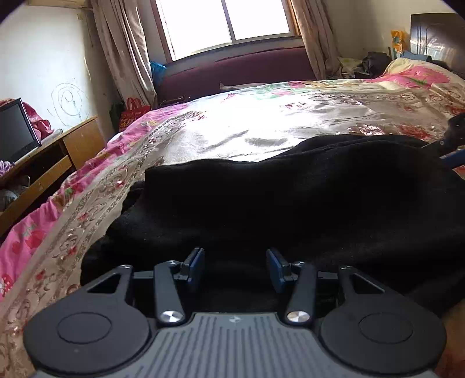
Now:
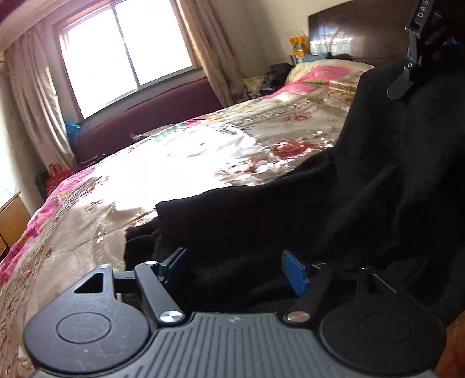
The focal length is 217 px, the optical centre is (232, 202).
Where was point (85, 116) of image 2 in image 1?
[173, 59]
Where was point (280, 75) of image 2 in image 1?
[379, 63]
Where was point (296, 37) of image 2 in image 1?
[398, 31]
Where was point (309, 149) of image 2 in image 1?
[426, 137]
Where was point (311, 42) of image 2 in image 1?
[411, 41]
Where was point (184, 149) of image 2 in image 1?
[303, 104]
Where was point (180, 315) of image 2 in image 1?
on the gripper
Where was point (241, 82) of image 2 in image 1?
[337, 60]
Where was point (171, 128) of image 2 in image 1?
[274, 85]
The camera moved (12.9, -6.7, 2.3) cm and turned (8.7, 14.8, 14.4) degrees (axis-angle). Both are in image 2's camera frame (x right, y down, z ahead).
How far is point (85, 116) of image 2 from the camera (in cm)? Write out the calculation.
Same point in image 1: (173, 59)
Lens distortion: too large to triangulate
Depth: about 172.0 cm
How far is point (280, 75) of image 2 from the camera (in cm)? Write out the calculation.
Same point in image 1: (379, 63)
Lens distortion: too large to triangulate
Depth: about 139.4 cm
